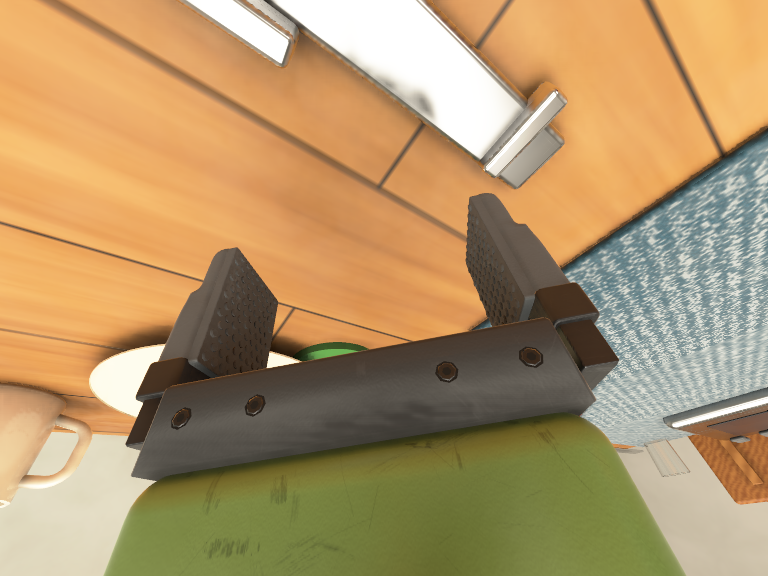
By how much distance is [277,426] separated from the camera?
6.1cm

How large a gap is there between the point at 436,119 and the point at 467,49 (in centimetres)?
2.8

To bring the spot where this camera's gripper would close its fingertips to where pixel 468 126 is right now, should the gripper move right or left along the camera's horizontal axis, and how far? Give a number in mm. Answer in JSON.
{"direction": "right", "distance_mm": 52}

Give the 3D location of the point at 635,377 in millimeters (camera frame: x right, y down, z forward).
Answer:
(385, 137, 443)

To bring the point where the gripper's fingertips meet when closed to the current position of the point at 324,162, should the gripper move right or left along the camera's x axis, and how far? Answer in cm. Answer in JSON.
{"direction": "left", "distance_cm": 2.2}

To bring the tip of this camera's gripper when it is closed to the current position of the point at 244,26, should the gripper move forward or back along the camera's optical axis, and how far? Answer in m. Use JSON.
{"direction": "back", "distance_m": 0.036}

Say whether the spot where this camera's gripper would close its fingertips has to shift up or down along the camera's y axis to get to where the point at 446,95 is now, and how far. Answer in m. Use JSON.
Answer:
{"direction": "up", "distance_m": 0.073}

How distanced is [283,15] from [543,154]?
136 millimetres

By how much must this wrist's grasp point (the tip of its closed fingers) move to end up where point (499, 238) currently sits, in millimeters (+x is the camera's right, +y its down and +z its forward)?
(48, -2, -35)

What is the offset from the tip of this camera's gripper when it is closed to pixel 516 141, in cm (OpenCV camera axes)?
(7.5, -5.7, 1.2)

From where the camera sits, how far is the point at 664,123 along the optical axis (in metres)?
0.161

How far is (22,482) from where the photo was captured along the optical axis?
28.2 centimetres

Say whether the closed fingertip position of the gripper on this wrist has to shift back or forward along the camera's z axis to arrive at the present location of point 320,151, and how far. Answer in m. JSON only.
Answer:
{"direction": "forward", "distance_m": 0.024}

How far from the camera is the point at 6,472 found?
0.268m

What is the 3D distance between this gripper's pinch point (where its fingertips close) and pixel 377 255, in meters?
0.084

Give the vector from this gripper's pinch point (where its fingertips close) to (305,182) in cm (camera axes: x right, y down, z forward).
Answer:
(-3.5, -4.6, 3.6)

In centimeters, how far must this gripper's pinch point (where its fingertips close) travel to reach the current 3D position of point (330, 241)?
7.6

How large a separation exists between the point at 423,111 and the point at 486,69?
30 millimetres

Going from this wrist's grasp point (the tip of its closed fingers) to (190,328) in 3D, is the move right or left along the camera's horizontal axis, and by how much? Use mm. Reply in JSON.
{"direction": "left", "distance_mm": 51}

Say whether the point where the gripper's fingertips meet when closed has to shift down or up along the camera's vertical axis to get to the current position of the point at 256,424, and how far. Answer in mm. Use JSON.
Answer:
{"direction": "down", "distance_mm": 44}
